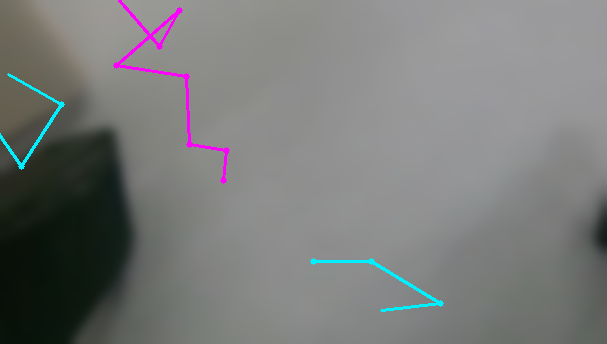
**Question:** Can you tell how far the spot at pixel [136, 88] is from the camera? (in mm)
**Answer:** approx. 112 millimeters

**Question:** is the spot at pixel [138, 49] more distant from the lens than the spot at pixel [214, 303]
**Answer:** yes

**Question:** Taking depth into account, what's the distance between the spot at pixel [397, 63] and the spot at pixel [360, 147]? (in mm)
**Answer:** approx. 24 millimeters

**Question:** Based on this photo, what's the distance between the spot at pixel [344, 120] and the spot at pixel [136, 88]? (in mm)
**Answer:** approx. 47 millimeters

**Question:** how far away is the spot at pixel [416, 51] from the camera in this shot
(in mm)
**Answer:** approx. 115 millimeters

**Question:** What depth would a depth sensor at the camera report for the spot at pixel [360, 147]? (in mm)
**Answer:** approx. 106 millimeters

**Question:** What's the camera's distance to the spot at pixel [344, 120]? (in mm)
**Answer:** approx. 108 millimeters

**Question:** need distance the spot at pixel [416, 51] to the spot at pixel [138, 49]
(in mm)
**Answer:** approx. 64 millimeters

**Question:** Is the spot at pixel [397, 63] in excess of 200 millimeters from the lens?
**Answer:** no

